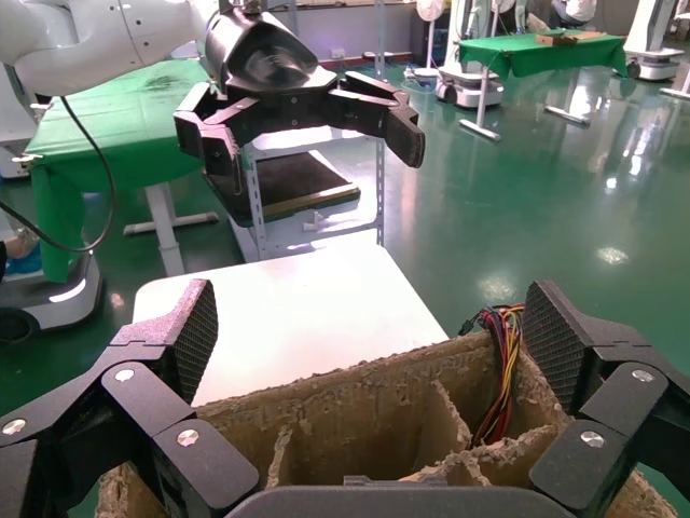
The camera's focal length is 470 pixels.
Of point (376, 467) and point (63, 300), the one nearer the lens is point (376, 467).
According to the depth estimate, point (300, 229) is 178 cm from the camera.
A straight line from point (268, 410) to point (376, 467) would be 16 cm long.
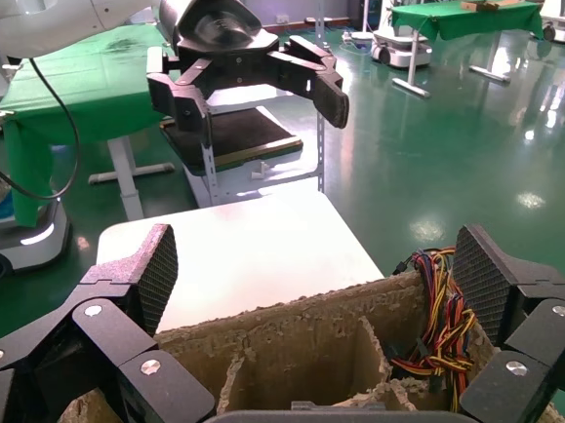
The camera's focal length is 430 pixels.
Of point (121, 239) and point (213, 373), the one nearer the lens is point (213, 373).
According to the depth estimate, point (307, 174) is 183 cm from the camera.
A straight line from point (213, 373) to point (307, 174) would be 143 cm long.
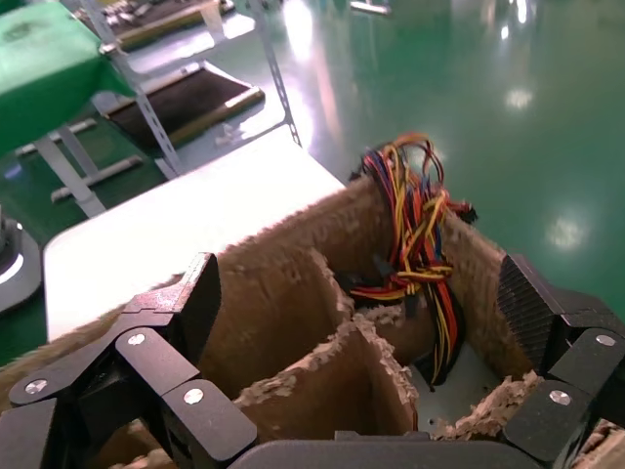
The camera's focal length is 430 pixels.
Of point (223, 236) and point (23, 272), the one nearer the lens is point (223, 236).
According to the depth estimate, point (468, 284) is 33 cm from the camera.
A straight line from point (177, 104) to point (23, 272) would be 94 cm long.
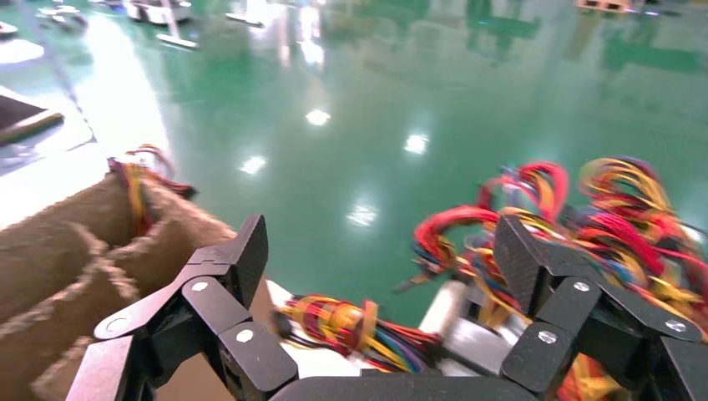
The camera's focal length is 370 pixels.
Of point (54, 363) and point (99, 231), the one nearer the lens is point (54, 363).
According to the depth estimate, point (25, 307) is 44 cm from the camera.
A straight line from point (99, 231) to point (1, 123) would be 151 cm long.
